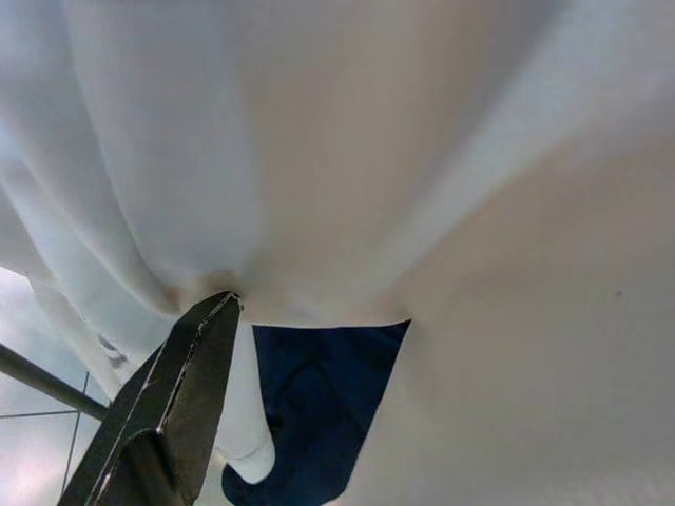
* **measured depth of point x=164, y=403:** 7 cm.
* **camera range to point x=397, y=221:** 8 cm.
* **estimated depth of point x=13, y=180:** 9 cm.
* **point x=42, y=120–point x=397, y=221 distance:** 6 cm.
* **range to point x=570, y=72:** 7 cm.
* **point x=42, y=120 camera distance:** 7 cm.
* **measured depth of point x=205, y=227:** 9 cm.
* **estimated depth of point x=150, y=150:** 7 cm.
